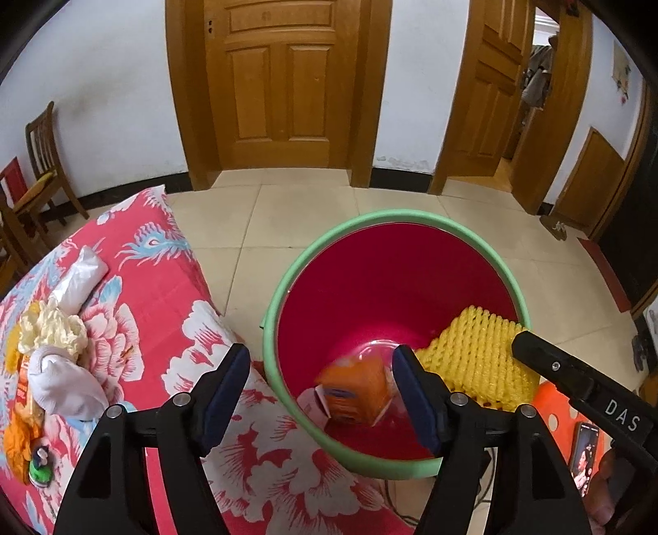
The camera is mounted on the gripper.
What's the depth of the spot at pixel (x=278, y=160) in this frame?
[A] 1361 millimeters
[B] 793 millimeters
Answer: A
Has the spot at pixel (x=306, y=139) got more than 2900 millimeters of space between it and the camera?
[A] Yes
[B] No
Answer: B
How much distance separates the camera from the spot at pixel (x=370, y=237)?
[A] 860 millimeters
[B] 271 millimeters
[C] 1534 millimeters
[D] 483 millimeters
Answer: B
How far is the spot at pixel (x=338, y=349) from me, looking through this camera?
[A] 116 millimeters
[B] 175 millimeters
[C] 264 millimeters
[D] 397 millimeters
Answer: D
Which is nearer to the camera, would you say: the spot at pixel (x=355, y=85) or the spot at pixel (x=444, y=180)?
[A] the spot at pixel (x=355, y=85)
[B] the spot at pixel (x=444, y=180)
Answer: A
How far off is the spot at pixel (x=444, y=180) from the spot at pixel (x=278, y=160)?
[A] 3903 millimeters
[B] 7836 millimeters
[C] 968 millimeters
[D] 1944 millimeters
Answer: C
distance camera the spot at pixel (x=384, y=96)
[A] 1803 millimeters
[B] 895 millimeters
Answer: B
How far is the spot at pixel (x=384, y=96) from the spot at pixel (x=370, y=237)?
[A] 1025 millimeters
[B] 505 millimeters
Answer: A
